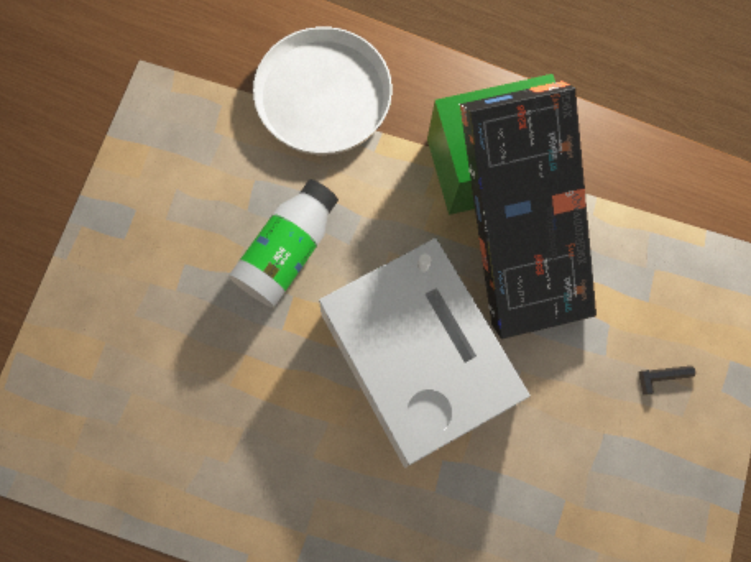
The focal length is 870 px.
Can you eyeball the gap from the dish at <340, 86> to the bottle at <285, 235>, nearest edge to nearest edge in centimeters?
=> 2.8 cm
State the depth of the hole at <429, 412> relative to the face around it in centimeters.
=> 0.4 cm
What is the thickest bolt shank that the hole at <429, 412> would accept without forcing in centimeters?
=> 3.3 cm
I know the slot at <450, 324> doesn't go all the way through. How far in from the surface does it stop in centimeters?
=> 1.8 cm
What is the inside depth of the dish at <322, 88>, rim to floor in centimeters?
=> 1.4 cm
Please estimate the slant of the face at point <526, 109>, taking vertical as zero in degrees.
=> 53 deg
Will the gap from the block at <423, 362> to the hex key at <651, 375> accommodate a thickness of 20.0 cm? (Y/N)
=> N
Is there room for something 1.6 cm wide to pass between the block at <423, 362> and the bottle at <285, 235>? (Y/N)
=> Y
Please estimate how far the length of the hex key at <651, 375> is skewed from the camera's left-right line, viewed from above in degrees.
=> 7 deg
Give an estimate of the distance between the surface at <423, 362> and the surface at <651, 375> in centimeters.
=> 19.1 cm
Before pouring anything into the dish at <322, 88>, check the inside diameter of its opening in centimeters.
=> 11.7 cm
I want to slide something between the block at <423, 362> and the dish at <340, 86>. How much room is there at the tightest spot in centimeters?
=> 11.2 cm
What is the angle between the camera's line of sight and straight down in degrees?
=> 14 deg
